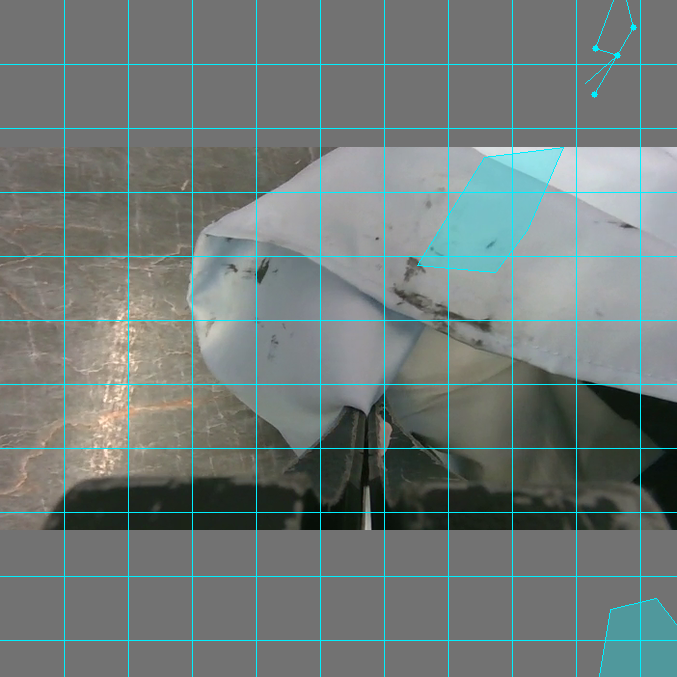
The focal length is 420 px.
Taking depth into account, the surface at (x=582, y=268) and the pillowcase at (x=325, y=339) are 8.6 cm apart.
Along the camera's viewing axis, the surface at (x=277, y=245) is 15.0 cm out.
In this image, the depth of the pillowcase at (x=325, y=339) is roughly 13.9 cm.
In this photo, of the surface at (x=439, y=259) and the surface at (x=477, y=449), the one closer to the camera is the surface at (x=439, y=259).
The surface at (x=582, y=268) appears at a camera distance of 12.8 cm.
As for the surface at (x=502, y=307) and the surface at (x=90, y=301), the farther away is the surface at (x=90, y=301).
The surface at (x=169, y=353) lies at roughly 26.5 cm from the camera.
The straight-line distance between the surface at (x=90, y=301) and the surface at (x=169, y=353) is 5.0 cm.
